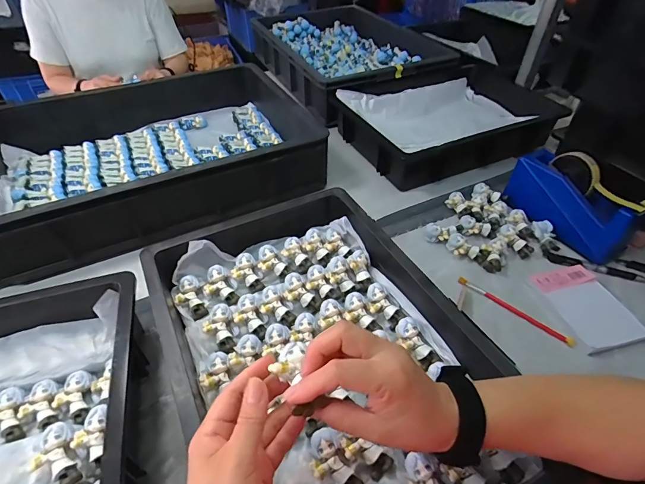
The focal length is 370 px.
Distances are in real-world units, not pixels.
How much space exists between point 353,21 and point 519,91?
2.045 ft

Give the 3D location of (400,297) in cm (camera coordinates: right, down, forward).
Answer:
(10.2, 7.2, 48.2)

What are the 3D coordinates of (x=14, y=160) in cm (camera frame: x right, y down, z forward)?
(-61.6, -16.2, 73.2)

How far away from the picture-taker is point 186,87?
82.6 centimetres

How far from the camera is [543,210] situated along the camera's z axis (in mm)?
600

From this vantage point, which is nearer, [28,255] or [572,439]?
[572,439]

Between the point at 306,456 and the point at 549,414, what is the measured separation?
0.732ft

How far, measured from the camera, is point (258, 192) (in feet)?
2.222

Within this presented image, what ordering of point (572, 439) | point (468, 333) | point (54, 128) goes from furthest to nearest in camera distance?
point (54, 128)
point (468, 333)
point (572, 439)

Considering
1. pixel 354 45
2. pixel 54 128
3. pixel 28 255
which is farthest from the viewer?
pixel 354 45

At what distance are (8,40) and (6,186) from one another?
1567 millimetres

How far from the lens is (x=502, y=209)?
0.631 m

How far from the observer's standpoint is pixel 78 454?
360mm

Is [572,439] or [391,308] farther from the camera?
[391,308]

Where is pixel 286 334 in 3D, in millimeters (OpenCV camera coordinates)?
(-43, 111, 440)

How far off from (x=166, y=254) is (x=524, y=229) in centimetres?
54.7

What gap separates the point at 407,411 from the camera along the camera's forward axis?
0.819 ft

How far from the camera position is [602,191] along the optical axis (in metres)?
0.525

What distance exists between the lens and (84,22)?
1.023 m

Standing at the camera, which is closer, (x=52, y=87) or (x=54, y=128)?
(x=54, y=128)

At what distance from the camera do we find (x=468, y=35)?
1.120m

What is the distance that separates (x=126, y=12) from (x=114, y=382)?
43.70 inches

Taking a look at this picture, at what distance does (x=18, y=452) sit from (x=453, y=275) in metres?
0.569
